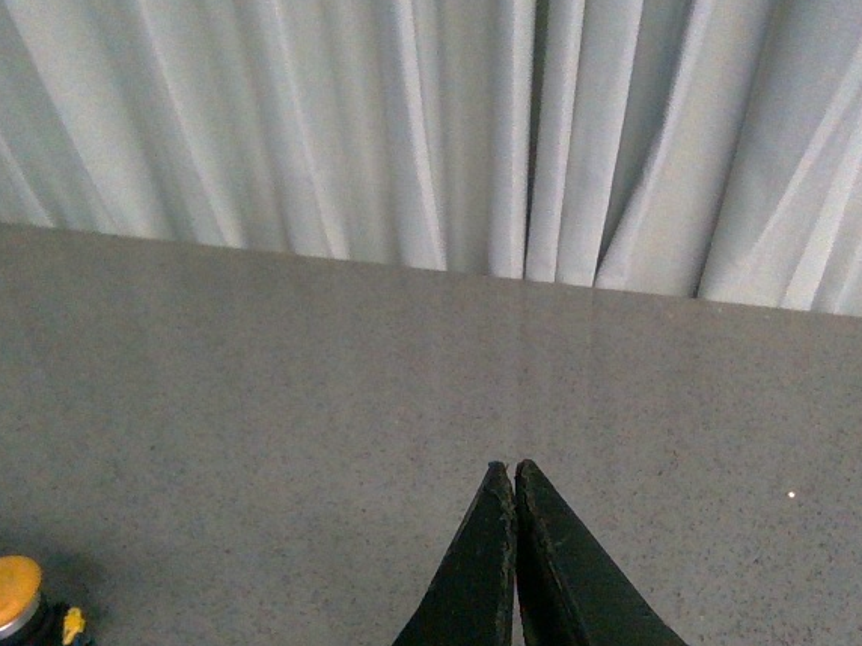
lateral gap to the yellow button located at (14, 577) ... Left 20.8 cm
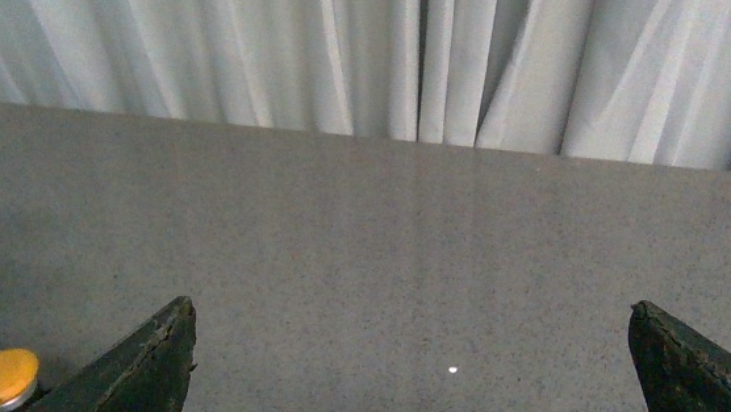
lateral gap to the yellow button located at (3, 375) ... Left 21.3 cm
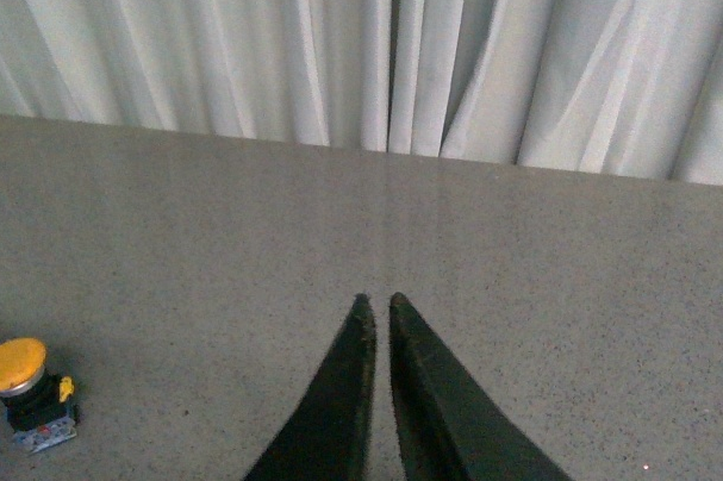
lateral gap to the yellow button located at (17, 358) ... Left 21.0 cm
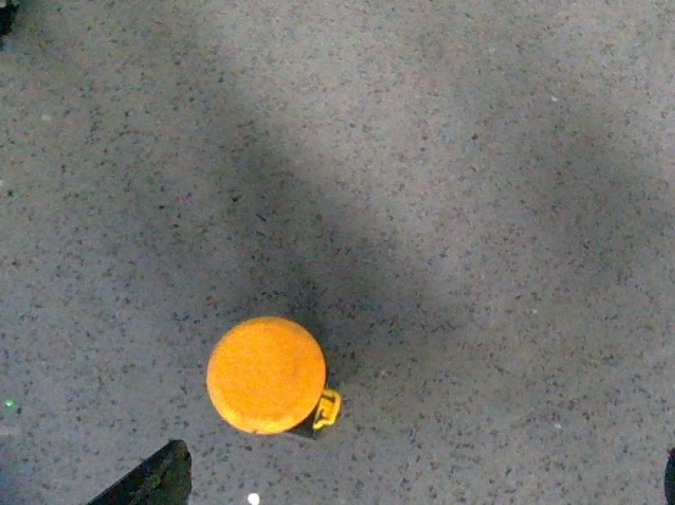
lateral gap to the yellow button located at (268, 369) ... Left 4.4 cm
